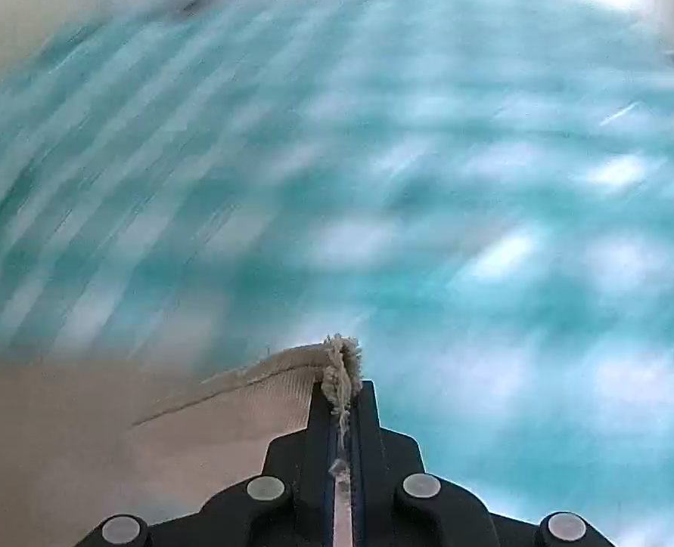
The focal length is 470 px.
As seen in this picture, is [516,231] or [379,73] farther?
[379,73]

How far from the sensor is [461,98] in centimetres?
75.9

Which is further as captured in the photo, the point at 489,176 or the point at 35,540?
the point at 489,176

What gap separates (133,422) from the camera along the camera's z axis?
0.439m

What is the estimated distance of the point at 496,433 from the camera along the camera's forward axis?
1.291 feet

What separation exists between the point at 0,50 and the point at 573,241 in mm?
1579

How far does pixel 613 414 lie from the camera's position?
37.8 centimetres

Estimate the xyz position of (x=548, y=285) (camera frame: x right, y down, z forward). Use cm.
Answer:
(23.8, 1.4, 48.5)

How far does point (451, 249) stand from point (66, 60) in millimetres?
1146

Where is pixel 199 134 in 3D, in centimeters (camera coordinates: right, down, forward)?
(-25.2, -25.5, 79.8)

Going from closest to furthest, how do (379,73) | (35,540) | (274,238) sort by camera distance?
1. (35,540)
2. (274,238)
3. (379,73)

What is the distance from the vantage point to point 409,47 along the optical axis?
92.7 cm

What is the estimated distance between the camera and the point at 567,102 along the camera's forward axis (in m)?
0.719

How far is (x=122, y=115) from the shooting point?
0.922 m

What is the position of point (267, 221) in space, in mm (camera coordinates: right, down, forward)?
(-93, -69, 616)

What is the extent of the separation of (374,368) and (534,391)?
0.162 m

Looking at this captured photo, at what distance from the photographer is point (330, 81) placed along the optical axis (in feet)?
2.812

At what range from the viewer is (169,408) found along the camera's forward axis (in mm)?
445

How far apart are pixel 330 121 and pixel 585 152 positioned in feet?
1.381

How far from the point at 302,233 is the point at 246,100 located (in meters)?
0.412

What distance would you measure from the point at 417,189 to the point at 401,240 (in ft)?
0.322

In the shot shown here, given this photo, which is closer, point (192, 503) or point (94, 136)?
point (192, 503)

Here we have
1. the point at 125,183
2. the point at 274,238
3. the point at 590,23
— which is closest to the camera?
the point at 274,238
